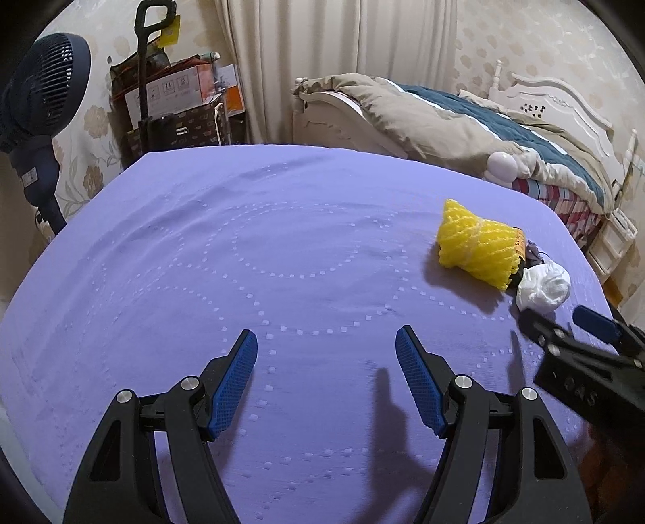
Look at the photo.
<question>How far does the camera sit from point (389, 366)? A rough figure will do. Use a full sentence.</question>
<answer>Point (389, 366) is at a depth of 13 cm.</answer>
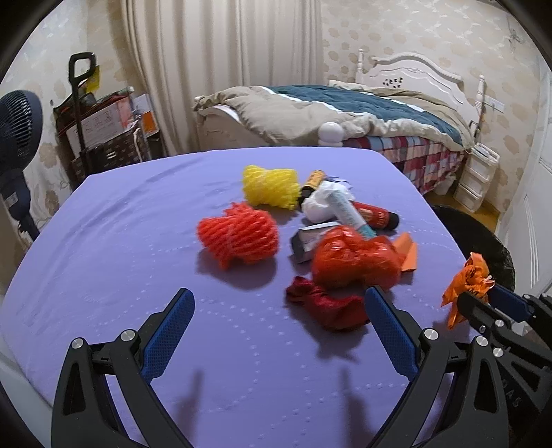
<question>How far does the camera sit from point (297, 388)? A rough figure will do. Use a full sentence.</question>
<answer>Point (297, 388) is at a depth of 11 cm.</answer>
